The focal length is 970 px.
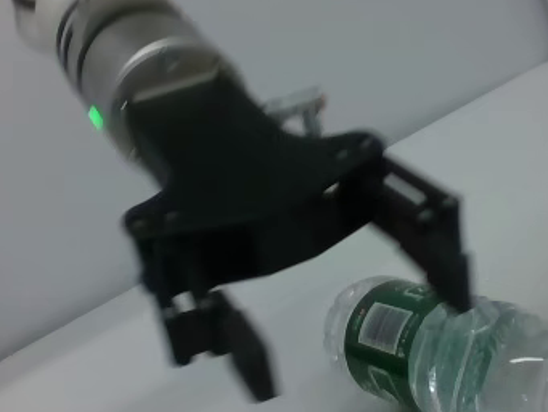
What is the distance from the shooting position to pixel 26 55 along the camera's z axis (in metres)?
0.815

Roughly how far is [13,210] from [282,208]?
1.889 feet

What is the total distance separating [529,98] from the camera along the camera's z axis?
33.35 inches

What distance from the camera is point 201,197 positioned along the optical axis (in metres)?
0.313

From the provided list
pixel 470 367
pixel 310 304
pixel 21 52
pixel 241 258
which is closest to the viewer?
pixel 241 258

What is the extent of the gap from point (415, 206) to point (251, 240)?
2.12 inches

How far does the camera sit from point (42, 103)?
0.827 meters

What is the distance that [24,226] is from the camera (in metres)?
0.841

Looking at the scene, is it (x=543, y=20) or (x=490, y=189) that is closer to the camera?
(x=490, y=189)

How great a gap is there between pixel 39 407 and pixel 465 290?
0.461 meters

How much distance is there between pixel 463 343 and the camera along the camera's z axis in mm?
403

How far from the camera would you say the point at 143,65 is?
0.367 m

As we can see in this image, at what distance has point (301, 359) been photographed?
584mm

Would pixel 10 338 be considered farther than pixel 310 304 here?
Yes

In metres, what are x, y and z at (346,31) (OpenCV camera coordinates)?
(0.066, -0.158, 0.880)

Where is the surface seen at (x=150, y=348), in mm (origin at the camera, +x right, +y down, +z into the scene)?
(-89, 103, 709)

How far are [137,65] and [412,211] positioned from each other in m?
0.123

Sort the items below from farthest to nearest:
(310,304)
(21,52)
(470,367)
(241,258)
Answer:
(21,52)
(310,304)
(470,367)
(241,258)

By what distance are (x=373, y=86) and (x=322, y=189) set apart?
1.979ft

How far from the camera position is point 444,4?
894mm

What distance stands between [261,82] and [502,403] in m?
0.532

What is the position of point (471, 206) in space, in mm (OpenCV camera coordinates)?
(140, 1, 684)

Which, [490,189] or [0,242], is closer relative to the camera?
[490,189]
